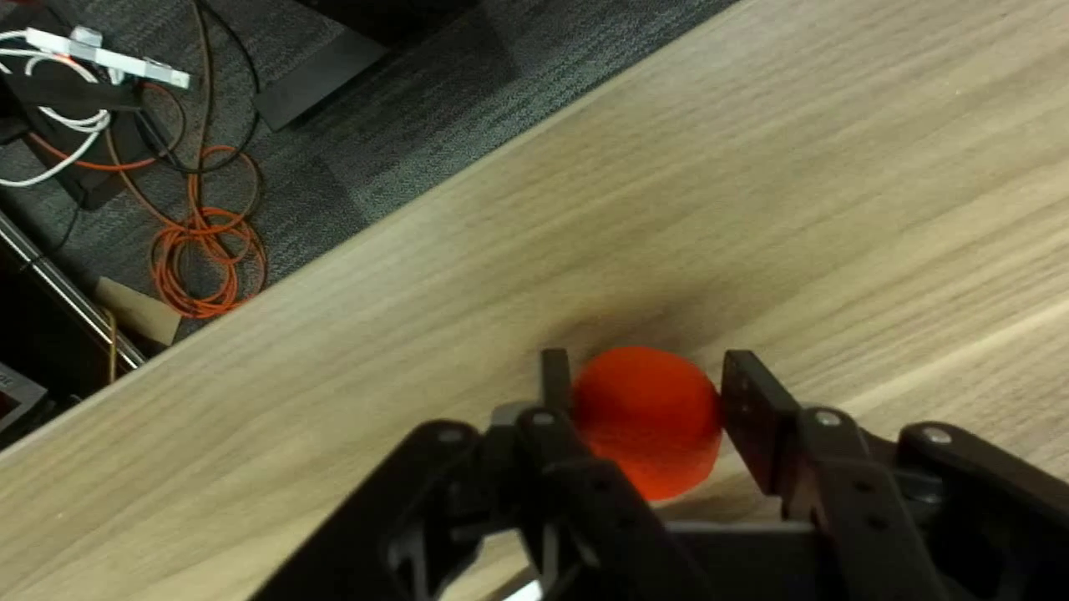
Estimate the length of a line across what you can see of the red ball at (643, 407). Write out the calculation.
Physical size ≈ 4.4 cm
Edge pixels: (591, 359), (711, 469)
Size in the image = √((711 - 591)² + (469 - 359)²) = 163 px
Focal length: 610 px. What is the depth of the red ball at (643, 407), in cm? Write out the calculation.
Depth = focal length × physical size / size in the image = 610 × 4.4 / 163 = 16.5 cm
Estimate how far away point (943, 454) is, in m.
0.11
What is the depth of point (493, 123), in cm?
120.8
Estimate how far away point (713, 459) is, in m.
0.17
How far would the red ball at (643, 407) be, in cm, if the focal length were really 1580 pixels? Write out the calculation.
Depth = focal length × physical size / size in the image = 1580 × 4.4 / 163 = 42.7 cm
